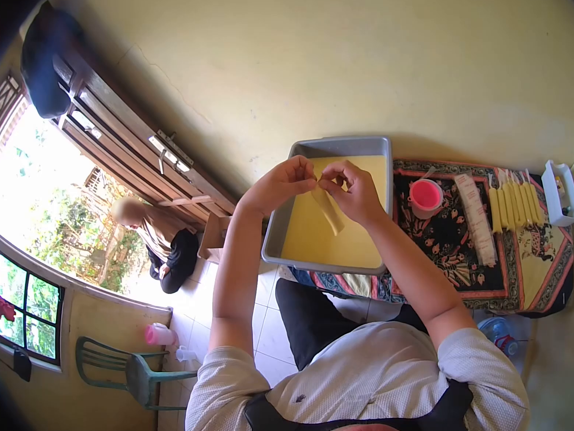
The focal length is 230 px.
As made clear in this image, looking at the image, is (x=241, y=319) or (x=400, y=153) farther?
(x=400, y=153)

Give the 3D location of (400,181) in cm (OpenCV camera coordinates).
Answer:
(34.0, -10.4, 61.5)

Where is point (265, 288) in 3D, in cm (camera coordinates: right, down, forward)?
(-14.0, 46.0, 137.6)

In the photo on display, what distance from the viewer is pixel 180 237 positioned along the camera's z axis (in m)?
1.598

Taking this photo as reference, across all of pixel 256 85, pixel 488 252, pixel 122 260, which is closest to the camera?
pixel 488 252

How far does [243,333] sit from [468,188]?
2.326ft

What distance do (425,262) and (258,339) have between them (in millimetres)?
1225

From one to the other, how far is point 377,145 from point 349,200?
30.1 cm

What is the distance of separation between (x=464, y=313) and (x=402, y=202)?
14.28 inches

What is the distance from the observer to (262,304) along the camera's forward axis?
4.452ft

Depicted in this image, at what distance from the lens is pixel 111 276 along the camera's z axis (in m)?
3.916

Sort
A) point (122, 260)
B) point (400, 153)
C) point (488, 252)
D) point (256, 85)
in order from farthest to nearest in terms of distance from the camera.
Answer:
point (122, 260)
point (400, 153)
point (256, 85)
point (488, 252)

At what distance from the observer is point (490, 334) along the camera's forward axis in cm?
63.4

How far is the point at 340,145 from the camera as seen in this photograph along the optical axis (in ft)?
2.091

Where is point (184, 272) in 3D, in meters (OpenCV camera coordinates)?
(-0.840, 0.454, 1.663)

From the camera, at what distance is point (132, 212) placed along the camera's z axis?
1426 mm

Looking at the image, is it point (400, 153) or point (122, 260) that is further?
point (122, 260)

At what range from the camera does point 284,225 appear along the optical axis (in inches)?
24.72

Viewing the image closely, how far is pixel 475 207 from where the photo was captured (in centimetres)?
47.5

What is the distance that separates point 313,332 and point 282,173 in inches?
19.55

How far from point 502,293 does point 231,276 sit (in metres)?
0.676

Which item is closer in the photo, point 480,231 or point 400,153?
point 480,231

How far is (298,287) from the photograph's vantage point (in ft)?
2.291
